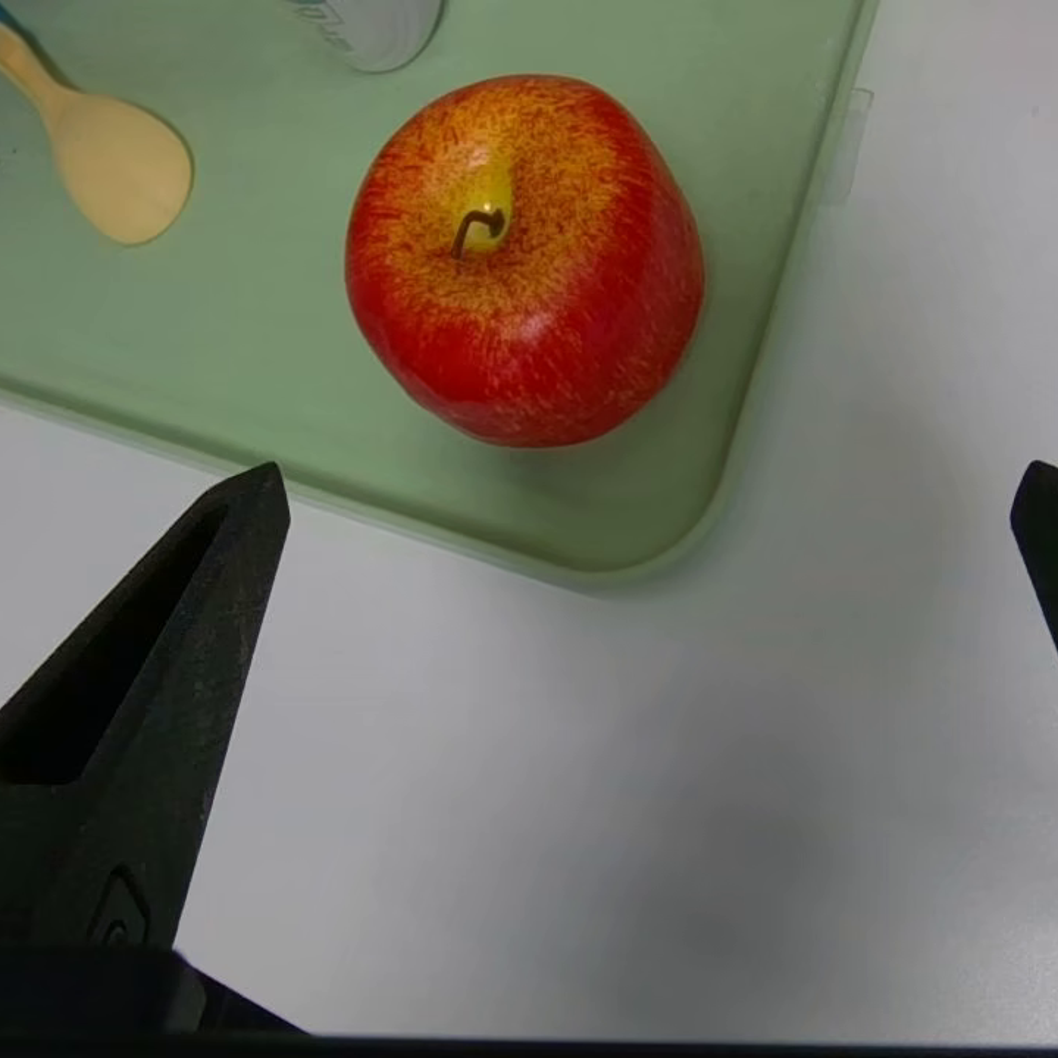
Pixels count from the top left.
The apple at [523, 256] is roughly 7 cm across.
